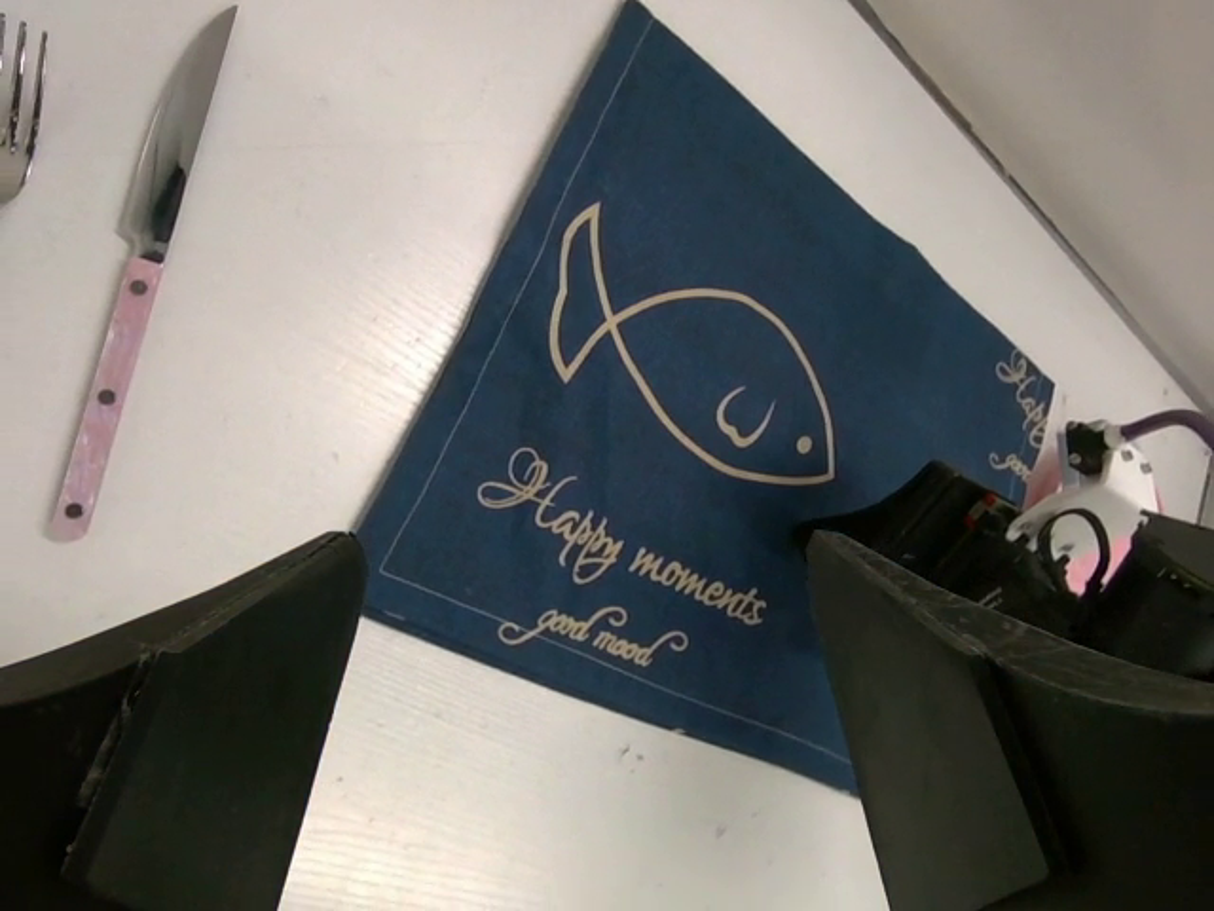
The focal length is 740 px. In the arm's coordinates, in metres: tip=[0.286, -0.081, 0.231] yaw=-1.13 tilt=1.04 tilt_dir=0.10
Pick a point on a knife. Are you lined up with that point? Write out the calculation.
Knife: pixel (175, 133)
Where the gripper would land if lowered straight down: (360, 528)
Error right in the picture ≈ -0.079 m
Error up in the picture ≈ 0.165 m
Picture right, in the arm's axes = (cos(yaw), sin(yaw)) = (cos(-1.13), sin(-1.13)) = (0.427, -0.904)
Picture up, in the arm's axes = (-sin(yaw), cos(yaw)) = (0.904, 0.427)
Move = error right × picture right + error up × picture up = -0.079 × (0.427, -0.904) + 0.165 × (0.904, 0.427) = (0.115, 0.142) m
Goal = tip + move = (0.286, -0.081) + (0.115, 0.142) = (0.401, 0.061) m
Length of the move = √(0.115² + 0.142²) = 0.183 m
Lined up (within 0.02 m)? 0.183 ≥ 0.02, so no
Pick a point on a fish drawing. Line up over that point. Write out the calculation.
Fish drawing: pixel (810, 450)
Where the gripper would land if lowered straight down: (360, 528)
Error right in the picture ≈ 0.279 m
Error up in the picture ≈ 0.044 m
Picture right, in the arm's axes = (cos(yaw), sin(yaw)) = (cos(-1.13), sin(-1.13)) = (0.427, -0.904)
Picture up, in the arm's axes = (-sin(yaw), cos(yaw)) = (0.904, 0.427)
Move = error right × picture right + error up × picture up = 0.279 × (0.427, -0.904) + 0.044 × (0.904, 0.427) = (0.159, -0.233) m
Goal = tip + move = (0.286, -0.081) + (0.159, -0.233) = (0.445, -0.314) m
Length of the move = √(0.159² + (-0.233)²) = 0.282 m
Lined up before the move (within 0.02 m)? 0.282 ≥ 0.02, so no
